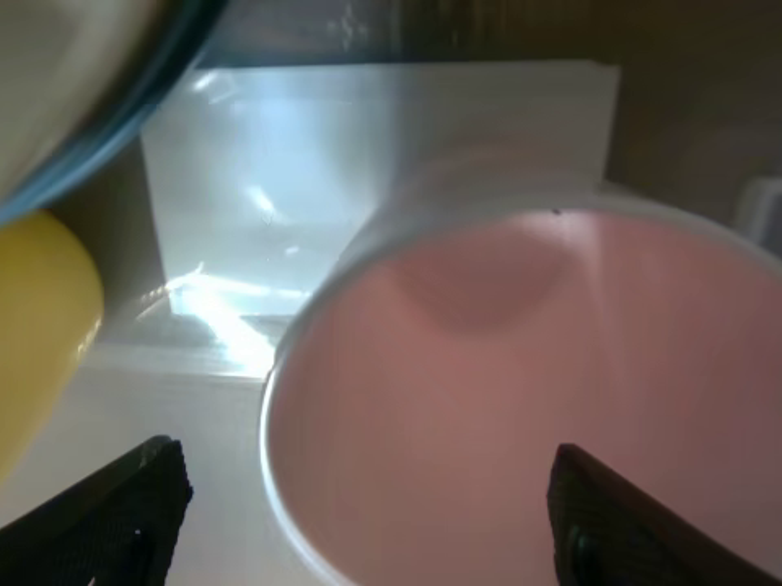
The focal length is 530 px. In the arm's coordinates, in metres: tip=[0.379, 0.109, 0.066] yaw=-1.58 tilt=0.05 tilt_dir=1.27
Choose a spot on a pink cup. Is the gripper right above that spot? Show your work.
Pink cup: at (544, 314)
Where the gripper would land: (371, 331)
Offset right in the picture ~ 0.050 m
Offset up in the picture ~ 0.003 m
Picture right, in the arm's axes = (cos(yaw), sin(yaw)) = (cos(-1.58), sin(-1.58)) = (-0.009, -1.000)
Picture up, in the arm's axes = (-sin(yaw), cos(yaw)) = (1.000, -0.009)
Move = offset right * picture right + offset up * picture up = 0.050 * (-0.009, -1.000) + 0.003 * (1.000, -0.009) = (0.003, -0.050) m
Target = tip + move = (0.379, 0.109) + (0.003, -0.050) = (0.382, 0.059) m
Distance to move = sqrt(0.003**2 + (-0.050)**2) = 0.050 m
Lined up (within 0.02 m)? 0.050 >= 0.02, so no
